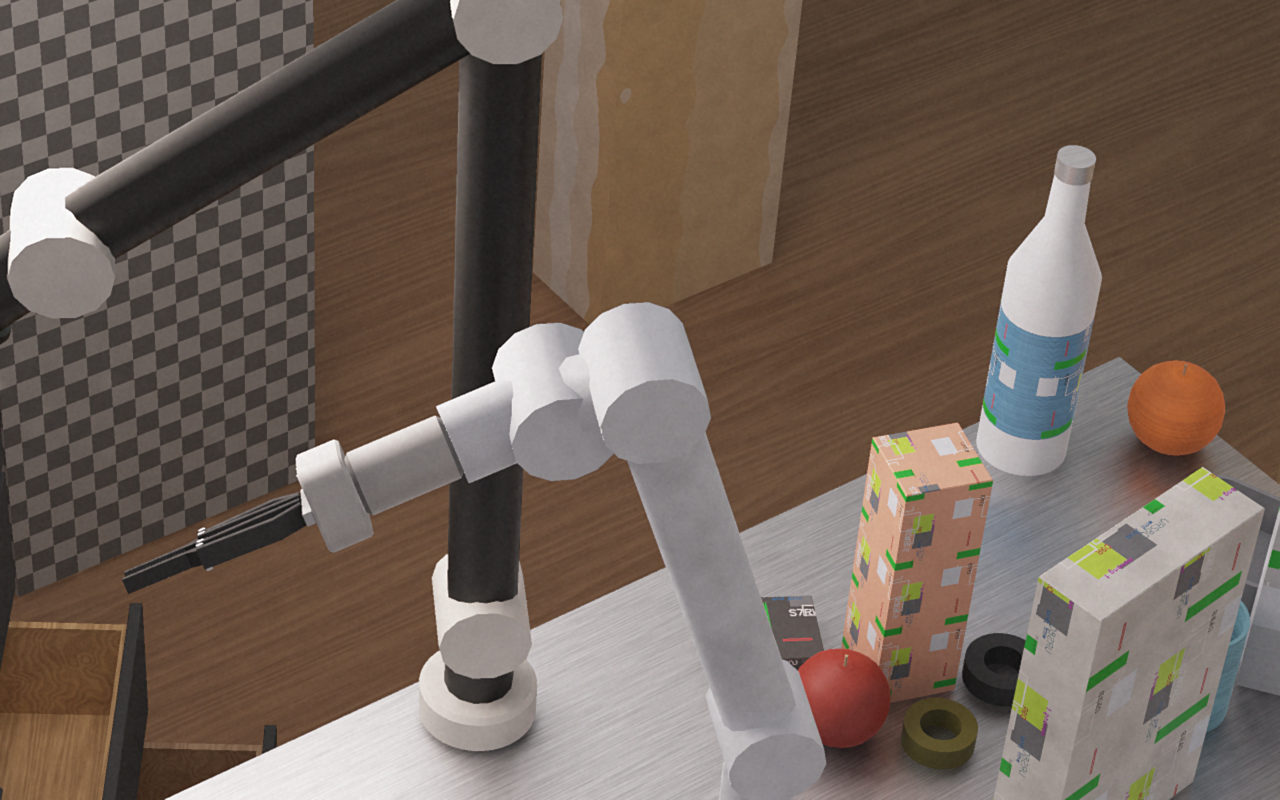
<question>Pixel 1067,267 — depth? In cm, please. Roughly is fine. Spell it out.</question>
<answer>Two hundred forty-seven centimetres.</answer>
<question>Work out how far the bottle near 1043,331 is from the camera's viewpoint. In cm, please. Roughly is fine. Spell it out.</question>
<answer>Two hundred fifty centimetres.</answer>
<question>Give the depth of pixel 294,514 relative to the camera. In cm, please. Roughly is fine. Spell it out.</question>
<answer>One hundred ninety-one centimetres.</answer>
<question>How far back from the lens is the box near 917,557? In cm, please. Roughly is fine. Spell it out.</question>
<answer>Two hundred twenty-nine centimetres.</answer>
